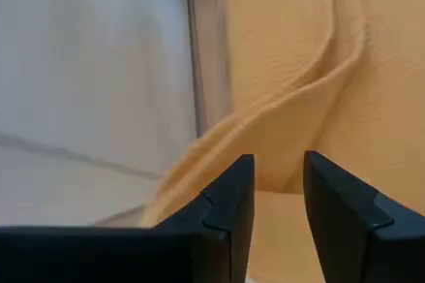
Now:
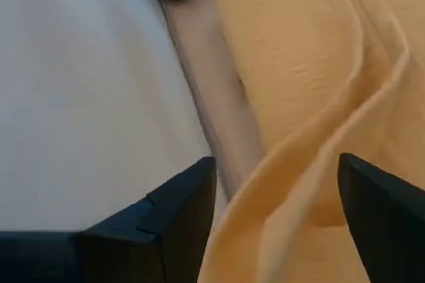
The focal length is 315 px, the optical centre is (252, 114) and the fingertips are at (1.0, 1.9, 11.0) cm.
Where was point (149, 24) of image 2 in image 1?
[168, 3]
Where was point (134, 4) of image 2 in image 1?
out of view
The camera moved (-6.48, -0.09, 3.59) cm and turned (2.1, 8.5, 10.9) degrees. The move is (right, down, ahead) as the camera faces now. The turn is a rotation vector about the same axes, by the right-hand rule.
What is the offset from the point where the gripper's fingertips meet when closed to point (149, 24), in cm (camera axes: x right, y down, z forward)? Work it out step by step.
Match in image 1: (168, 3)
Lens distortion: small
Corrected for the turn = (168, 3) rotated by (-2.1, -8.5, -10.9) degrees = (97, 33)
Shift in x = 97 - 149 = -52 px
Pixels from centre = 97 - 252 = -155 px
Depth = (focal length * move right - pixels from centre * move ahead) / shift = (315 * (-6.48) - (-155) * 3.59) / (-52) = (-2041.2 - (-556.45)) / (-52) = -1484.75 / (-52) = 28.6 cm
Right of the camera = (x - centre x) * depth / focal length = (149 - 252) * 28.6 / 315 = -9.4 cm
Down from the camera = (y - centre y) * depth / focal length = (24 - 114) * 28.6 / 315 = -8.2 cm
From the fingertips = (right, down, depth) - fingertips = (-9.4, -8.2, 28.6) - (1.0, 1.9, 11.0) = (-10.4, -10.1, 17.6) cm
Between the fingers? no
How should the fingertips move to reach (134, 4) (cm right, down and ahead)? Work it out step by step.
Match in image 1: out of view, so can't triangulate
Depth ≈ 28.2 cm
Right of the camera = (x - centre x) * depth / focal length = (134 - 252) * 28.2 / 315 = -10.6 cm
Down from the camera = (y - centre y) * depth / focal length = (4 - 114) * 28.2 / 315 = -9.8 cm
From the fingertips = (right, down, depth) - fingertips = (-10.6, -9.8, 28.2) - (1.0, 1.9, 11.0) = (-11.6, -11.7, 17.2) cm
Between the fingers? no
